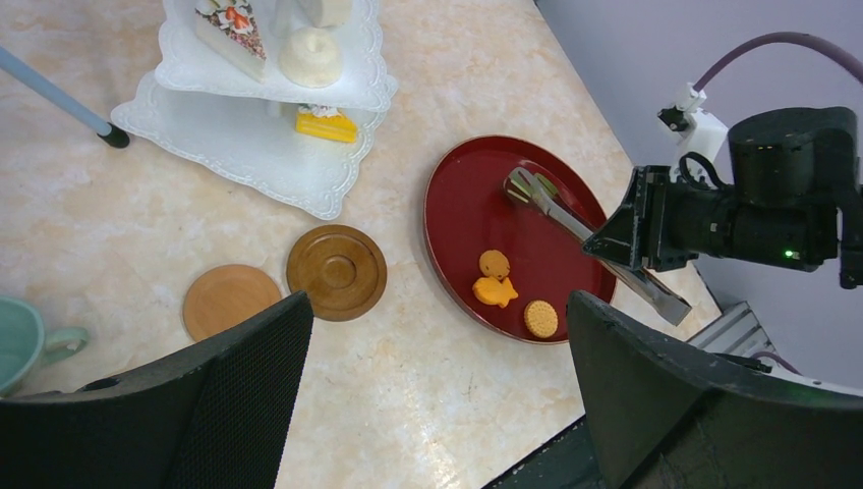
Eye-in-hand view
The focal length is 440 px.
What width must the gripper clear to close on the small white sweet at [309, 56]? A rough figure will do.
About 6 cm.
Figure out whether the small white sweet at [309, 56] or the red tray at [474, 223] is nearer the camera.
The small white sweet is closer.
